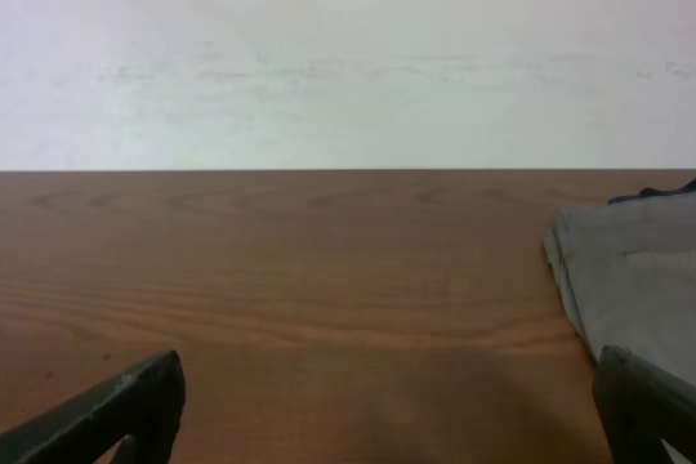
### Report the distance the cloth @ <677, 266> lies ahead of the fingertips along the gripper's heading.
Roughly 211 millimetres.

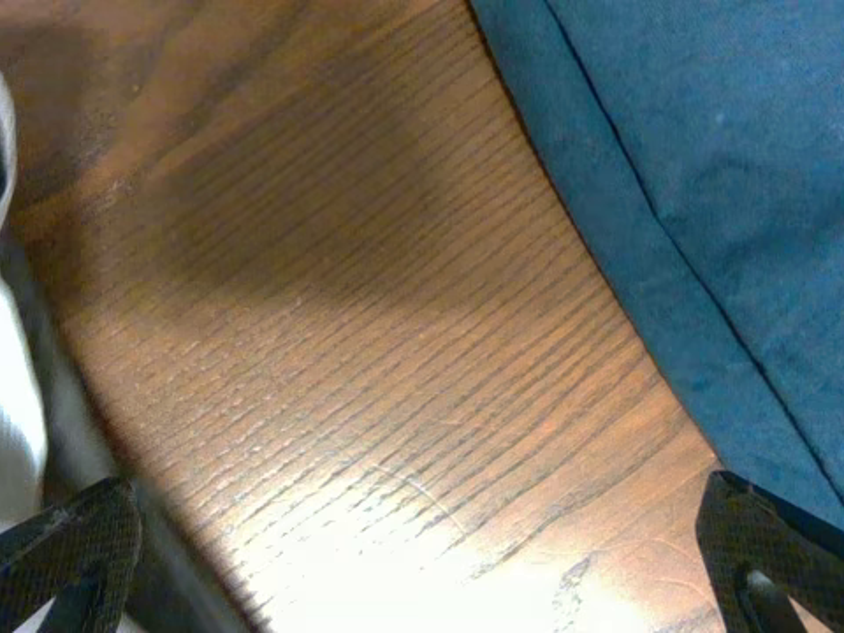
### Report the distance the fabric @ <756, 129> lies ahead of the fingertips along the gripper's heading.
Roughly 119 millimetres.

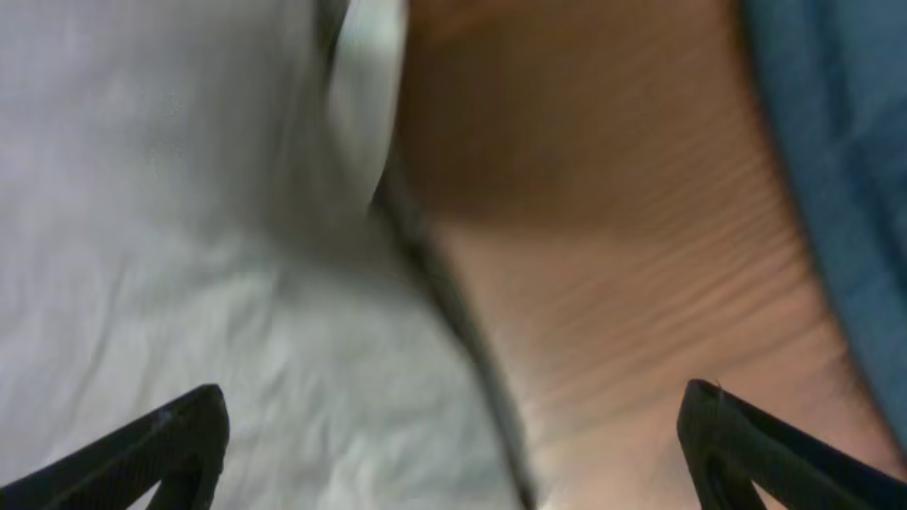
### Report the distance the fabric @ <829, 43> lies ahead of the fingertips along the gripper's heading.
Roughly 109 millimetres.

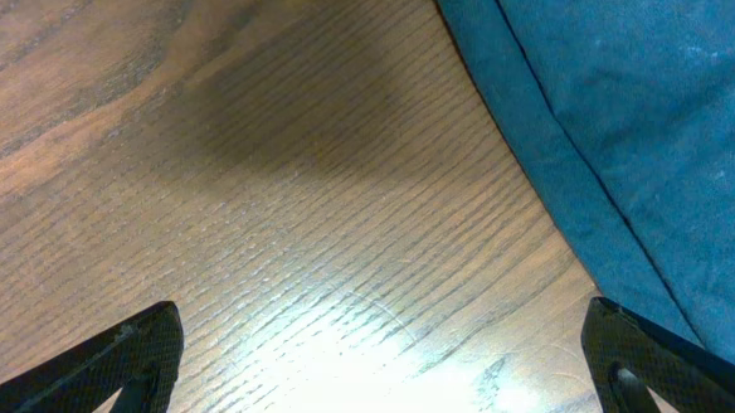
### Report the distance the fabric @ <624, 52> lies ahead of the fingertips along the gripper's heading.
Roughly 118 millimetres.

